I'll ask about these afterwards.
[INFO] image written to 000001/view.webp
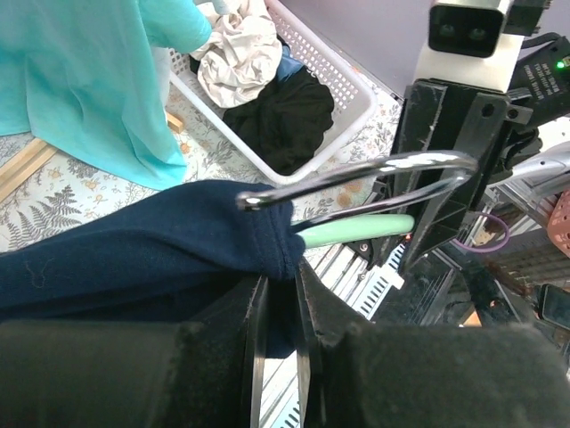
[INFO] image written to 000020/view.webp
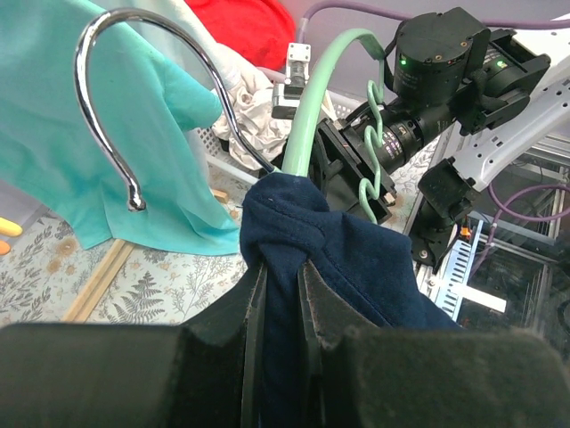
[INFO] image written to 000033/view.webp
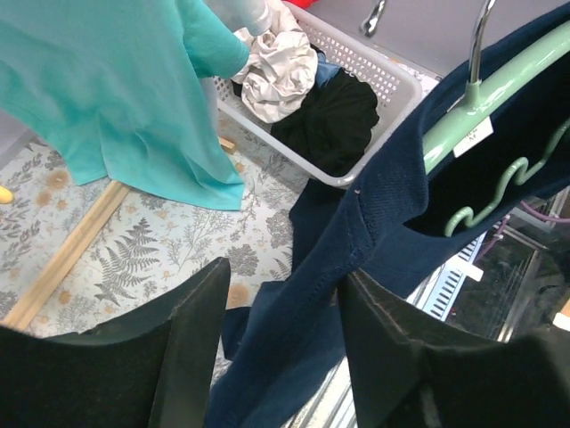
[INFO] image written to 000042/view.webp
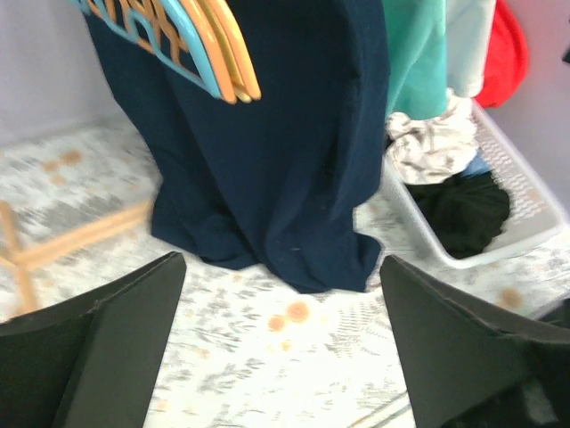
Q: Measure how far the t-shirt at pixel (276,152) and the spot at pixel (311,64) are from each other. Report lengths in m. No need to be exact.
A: 0.13
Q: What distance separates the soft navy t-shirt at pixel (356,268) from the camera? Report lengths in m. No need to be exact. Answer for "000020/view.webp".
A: 0.15
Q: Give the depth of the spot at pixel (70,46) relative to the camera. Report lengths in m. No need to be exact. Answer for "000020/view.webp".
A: 0.33
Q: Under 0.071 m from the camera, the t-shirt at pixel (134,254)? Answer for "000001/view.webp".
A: nope
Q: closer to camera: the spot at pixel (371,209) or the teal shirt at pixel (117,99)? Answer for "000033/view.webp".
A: spot at pixel (371,209)
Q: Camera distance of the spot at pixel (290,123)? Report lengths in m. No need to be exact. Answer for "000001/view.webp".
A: 0.58
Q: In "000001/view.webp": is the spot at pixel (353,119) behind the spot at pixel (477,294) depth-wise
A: nope
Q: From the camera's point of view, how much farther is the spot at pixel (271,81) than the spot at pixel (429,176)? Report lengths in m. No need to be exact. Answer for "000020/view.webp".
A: 0.19
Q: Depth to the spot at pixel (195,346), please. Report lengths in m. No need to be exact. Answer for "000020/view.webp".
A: 0.04
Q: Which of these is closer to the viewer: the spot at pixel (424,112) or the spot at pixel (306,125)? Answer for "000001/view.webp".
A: spot at pixel (424,112)
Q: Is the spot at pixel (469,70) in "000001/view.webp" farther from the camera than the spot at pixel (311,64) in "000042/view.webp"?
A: nope
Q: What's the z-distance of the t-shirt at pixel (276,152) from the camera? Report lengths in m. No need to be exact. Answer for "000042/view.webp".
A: 0.42
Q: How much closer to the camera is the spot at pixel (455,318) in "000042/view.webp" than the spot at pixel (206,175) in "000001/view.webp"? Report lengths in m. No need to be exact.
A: 0.53
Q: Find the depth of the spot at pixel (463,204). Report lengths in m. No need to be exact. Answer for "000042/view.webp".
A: 0.60
